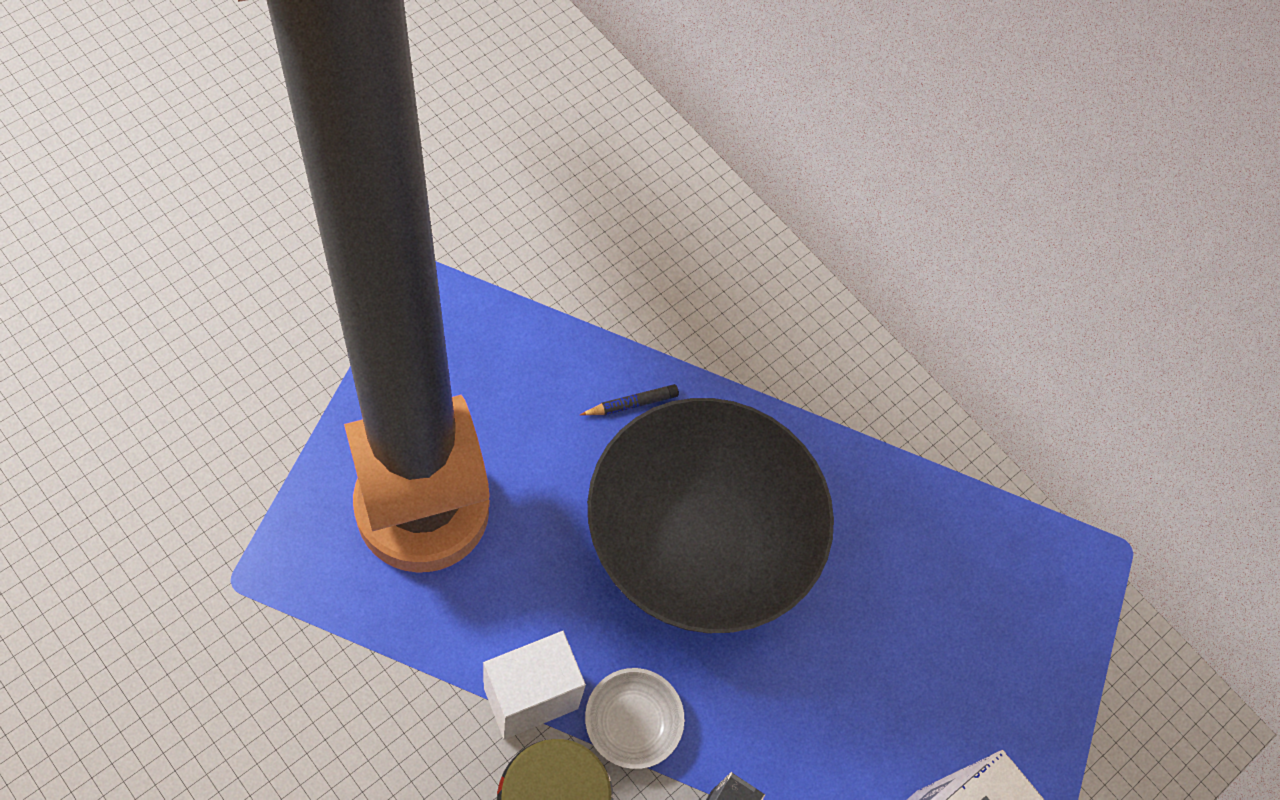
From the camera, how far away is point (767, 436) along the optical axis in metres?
1.057

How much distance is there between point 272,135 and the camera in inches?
47.09

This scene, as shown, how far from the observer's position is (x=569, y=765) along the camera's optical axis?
84.4cm

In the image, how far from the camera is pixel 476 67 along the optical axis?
4.119ft

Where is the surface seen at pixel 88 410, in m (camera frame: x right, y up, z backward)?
(-0.460, -0.009, -1.062)

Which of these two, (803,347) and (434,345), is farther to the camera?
(803,347)

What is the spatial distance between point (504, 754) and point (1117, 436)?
129.7 cm

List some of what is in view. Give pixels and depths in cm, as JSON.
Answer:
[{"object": "box", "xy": [533, 684], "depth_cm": 91.8}]

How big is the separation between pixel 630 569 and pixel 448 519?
0.499ft

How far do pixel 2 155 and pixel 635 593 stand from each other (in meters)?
0.702

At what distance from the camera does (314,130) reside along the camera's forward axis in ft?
2.111

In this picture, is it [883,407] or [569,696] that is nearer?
[569,696]

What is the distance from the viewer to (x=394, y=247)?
71.7cm

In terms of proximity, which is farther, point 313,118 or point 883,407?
point 883,407

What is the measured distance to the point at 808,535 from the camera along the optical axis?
1037 millimetres

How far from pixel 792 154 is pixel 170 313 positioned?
1.244 meters

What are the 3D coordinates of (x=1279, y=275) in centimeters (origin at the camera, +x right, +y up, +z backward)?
(106.0, 20.6, -211.1)

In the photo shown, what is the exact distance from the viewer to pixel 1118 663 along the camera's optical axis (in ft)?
3.497
